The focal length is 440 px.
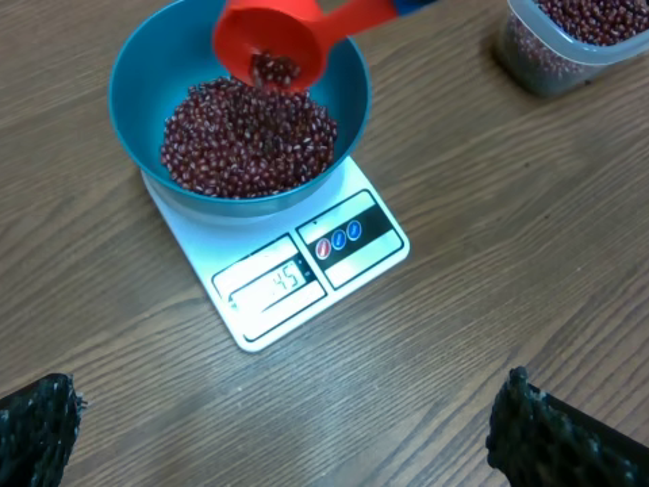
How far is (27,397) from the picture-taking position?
3.00 inches

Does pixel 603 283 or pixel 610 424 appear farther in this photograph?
pixel 603 283

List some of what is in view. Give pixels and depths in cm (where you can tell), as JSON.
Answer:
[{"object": "clear tub", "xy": [529, 61]}, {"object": "red scoop", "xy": [269, 49], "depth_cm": 25.4}, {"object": "bright blue bowl", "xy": [129, 94], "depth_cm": 28.2}, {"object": "scale", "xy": [304, 264], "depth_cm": 32.9}]

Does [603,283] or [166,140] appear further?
[603,283]

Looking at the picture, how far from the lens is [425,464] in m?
0.31

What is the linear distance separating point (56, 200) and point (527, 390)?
0.37 m

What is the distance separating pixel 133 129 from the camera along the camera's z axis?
28.3cm

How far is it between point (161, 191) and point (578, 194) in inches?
13.79

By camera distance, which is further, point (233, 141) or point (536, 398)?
point (233, 141)

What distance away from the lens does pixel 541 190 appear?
1.304 ft

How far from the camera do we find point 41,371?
0.30m

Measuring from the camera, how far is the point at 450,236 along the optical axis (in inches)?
14.62

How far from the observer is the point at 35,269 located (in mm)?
322

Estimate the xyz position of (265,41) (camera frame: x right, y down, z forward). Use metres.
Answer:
(-0.034, -0.116, 0.249)

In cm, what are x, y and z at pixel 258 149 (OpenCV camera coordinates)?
(-4.8, -6.8, 31.4)

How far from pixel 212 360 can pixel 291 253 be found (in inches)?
3.81

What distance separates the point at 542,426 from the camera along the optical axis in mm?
84

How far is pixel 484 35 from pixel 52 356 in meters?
0.49
